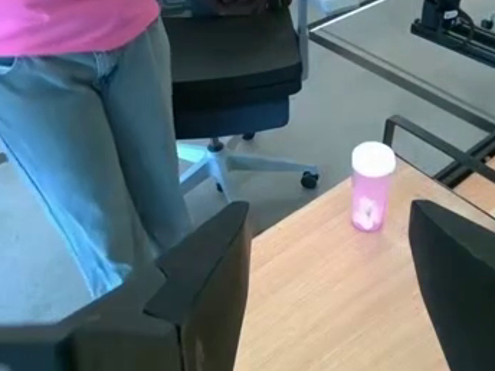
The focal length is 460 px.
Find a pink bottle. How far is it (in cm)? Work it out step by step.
Location: (371, 156)
Opposite edges: (353, 186), (389, 186)
Span in pixels = 389 - 353 = 36 px
Actual span ≈ 2.3 cm
Depth = focal length × actual span / span in pixels = 460 × 2.3 / 36 = 29.4 cm
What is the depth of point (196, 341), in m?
0.065
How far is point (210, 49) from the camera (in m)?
1.239
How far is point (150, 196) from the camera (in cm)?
100.3
